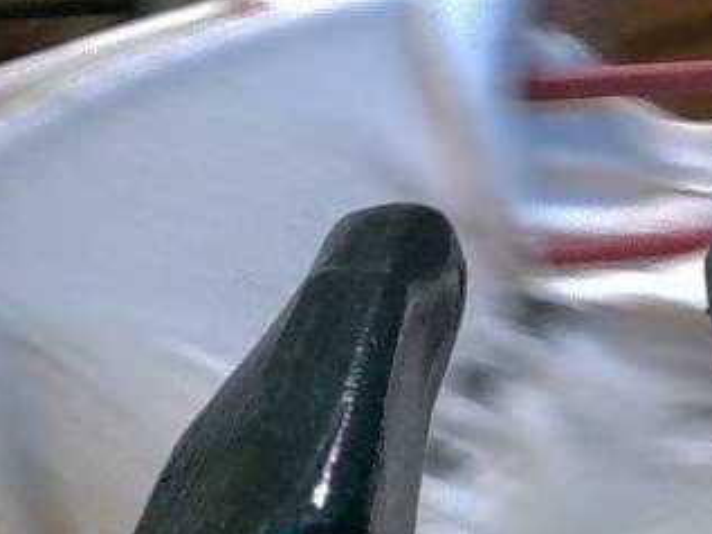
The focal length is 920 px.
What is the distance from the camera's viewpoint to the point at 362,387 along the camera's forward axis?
0.223ft

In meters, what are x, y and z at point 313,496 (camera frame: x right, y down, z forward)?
(-0.002, 0.015, 0.062)

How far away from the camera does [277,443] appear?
0.066 m

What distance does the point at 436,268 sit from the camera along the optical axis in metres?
0.089

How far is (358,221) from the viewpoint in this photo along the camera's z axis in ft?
0.310

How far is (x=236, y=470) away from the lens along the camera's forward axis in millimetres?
65

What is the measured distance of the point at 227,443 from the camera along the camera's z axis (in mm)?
68

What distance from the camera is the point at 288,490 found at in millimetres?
62

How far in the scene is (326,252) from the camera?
0.289 feet

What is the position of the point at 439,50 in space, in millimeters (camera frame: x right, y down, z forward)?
(19, -51, 211)

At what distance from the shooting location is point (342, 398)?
0.067 metres
